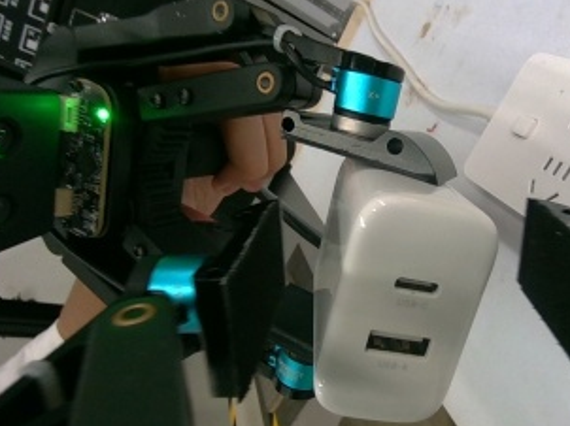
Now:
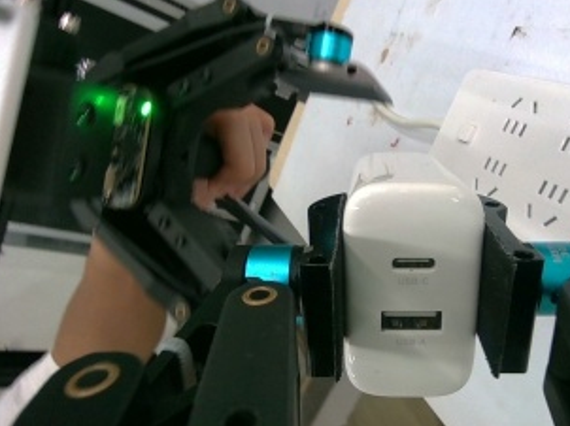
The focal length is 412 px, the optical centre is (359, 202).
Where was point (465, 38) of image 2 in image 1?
[524, 16]
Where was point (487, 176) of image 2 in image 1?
[547, 178]
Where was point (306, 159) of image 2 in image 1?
hidden
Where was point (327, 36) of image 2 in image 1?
moved
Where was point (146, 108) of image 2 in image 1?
moved
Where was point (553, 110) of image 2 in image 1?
out of view
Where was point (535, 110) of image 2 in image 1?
out of view
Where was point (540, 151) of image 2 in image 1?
out of view
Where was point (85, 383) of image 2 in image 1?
on the gripper
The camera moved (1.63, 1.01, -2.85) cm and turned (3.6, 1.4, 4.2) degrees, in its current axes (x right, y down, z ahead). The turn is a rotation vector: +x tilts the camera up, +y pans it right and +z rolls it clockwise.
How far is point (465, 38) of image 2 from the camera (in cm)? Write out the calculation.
Same point in image 1: (524, 16)
Lens distortion: small
Without the rotation = (524, 16) rotated by (-3.6, -1.4, -4.2) degrees = (496, 37)
Parallax in x = 496 - 465 = 31 px
Pixels from centre = 496 - 359 = 137 px
Depth = (focal length * move right - pixels from centre * move ahead) / parallax = (412 * 1.63 - 137 * (-2.85)) / 31 = (671.56 - (-390.45)) / 31 = 1062.01 / 31 = 34.3 cm
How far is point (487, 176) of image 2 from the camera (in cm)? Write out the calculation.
Same point in image 1: (547, 178)
Lens distortion: small
Without the rotation = (547, 178) rotated by (-3.6, -1.4, -4.2) degrees = (533, 191)
Parallax in x = 533 - 487 = 46 px
Pixels from centre = 533 - 359 = 174 px
Depth = (focal length * move right - pixels from centre * move ahead) / parallax = (412 * 1.63 - 174 * (-2.85)) / 46 = (671.56 - (-495.9)) / 46 = 1167.46 / 46 = 25.4 cm
